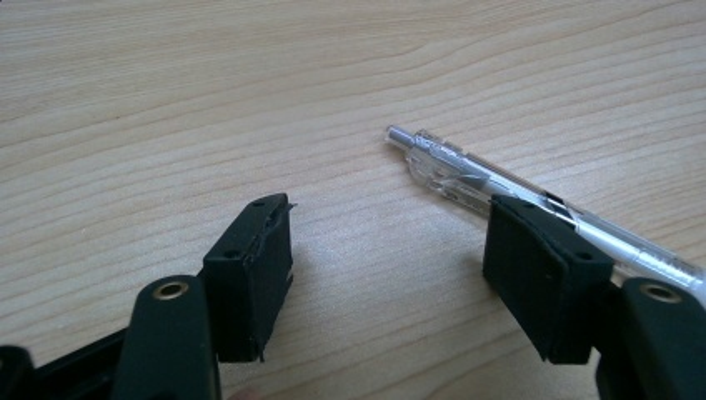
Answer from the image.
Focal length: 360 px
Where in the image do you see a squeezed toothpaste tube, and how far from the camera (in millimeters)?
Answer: Not found
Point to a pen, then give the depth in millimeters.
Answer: (467, 167), 117 mm
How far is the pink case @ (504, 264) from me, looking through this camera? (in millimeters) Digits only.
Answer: No pink case in this image
